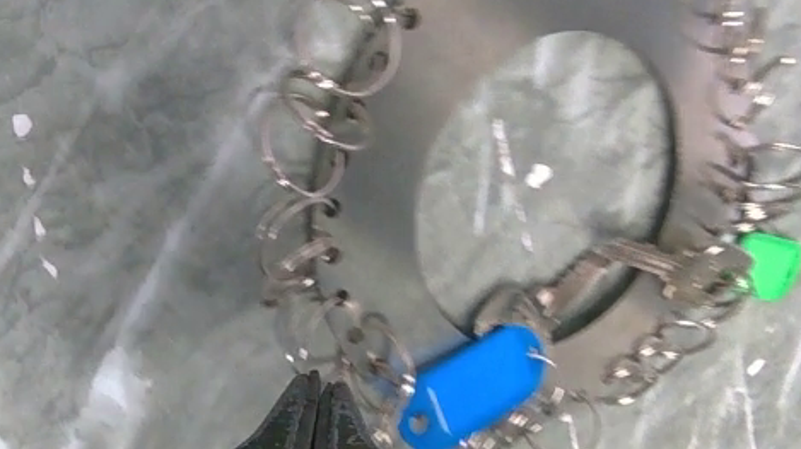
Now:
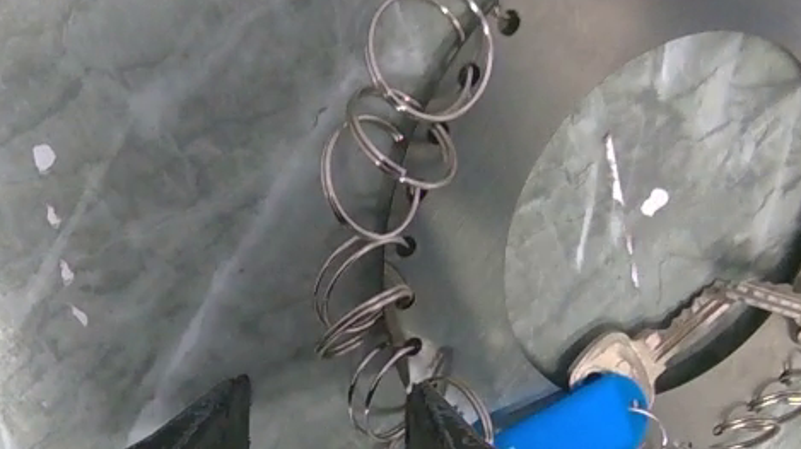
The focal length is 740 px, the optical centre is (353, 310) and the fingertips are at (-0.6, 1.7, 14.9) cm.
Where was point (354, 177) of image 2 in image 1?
[286, 147]
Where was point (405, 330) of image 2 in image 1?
[334, 283]
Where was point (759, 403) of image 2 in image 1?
[639, 355]
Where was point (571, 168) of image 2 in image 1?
[469, 145]
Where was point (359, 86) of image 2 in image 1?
[288, 69]
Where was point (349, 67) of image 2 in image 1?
[280, 53]
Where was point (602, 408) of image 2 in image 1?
[504, 356]
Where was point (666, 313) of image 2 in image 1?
[556, 273]
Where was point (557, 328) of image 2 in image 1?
[464, 285]
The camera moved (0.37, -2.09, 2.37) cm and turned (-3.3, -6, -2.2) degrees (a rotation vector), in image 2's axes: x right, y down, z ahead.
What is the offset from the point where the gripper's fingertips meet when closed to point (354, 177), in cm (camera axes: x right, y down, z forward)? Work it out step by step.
In image 1: (286, 147)
Lens distortion: small
Corrected for the turn = (286, 147) rotated by (3.3, 6, 2.2) degrees = (370, 101)
Disparity in y = 101 - 177 = -76 px
Pixels from centre = 101 - 310 = -209 px
Depth = (focal length * move down - pixels from centre * move ahead) / disparity = (740 * (-2.09) - (-209) * 2.37) / (-76) = (-1546.6 - (-495.33)) / (-76) = -1051.27 / (-76) = 13.8 cm
Right of the camera = (x - centre x) * depth / focal length = (354 - 353) * 13.8 / 740 = 0.0 cm
Down from the camera = (y - centre y) * depth / focal length = (177 - 310) * 13.8 / 740 = -2.5 cm
From the fingertips = (right, down, depth) - fingertips = (0.0, -2.5, 13.8) - (-0.6, 1.7, 14.9) = (0.6, -4.2, -1.1) cm
Between the fingers? no
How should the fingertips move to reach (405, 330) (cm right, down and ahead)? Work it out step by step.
In image 1: (334, 283)
Lens distortion: small
Corrected for the turn = (334, 283) rotated by (3.3, 6, 2.2) degrees = (414, 241)
Disparity in y = 241 - 330 = -89 px
Pixels from centre = 241 - 310 = -69 px
Depth = (focal length * move down - pixels from centre * move ahead) / disparity = (740 * (-2.09) - (-69) * 2.37) / (-89) = (-1546.6 - (-163.53)) / (-89) = -1383.07 / (-89) = 15.5 cm
Right of the camera = (x - centre x) * depth / focal length = (405 - 353) * 15.5 / 740 = 1.1 cm
Down from the camera = (y - centre y) * depth / focal length = (330 - 310) * 15.5 / 740 = 0.4 cm
From the fingertips = (right, down, depth) - fingertips = (1.1, 0.4, 15.5) - (-0.6, 1.7, 14.9) = (1.7, -1.3, 0.6) cm
Between the fingers? maybe
